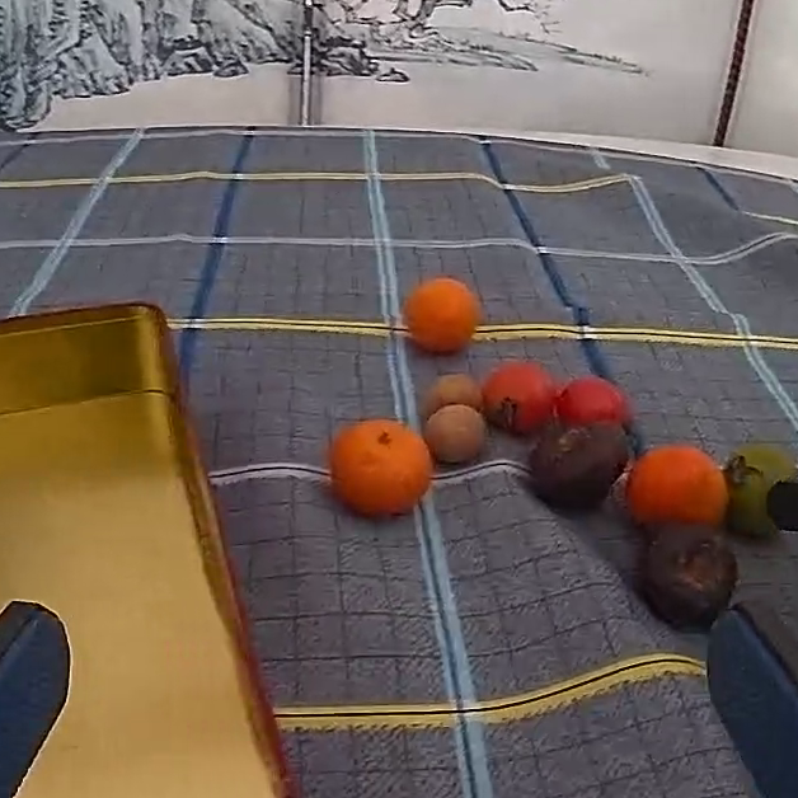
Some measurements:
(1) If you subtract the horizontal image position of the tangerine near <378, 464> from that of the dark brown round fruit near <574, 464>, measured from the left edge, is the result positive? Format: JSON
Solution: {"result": "yes"}
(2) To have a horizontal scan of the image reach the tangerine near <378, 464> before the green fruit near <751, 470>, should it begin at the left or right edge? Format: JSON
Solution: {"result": "left"}
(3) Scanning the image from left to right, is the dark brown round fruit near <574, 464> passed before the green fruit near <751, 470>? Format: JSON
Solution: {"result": "yes"}
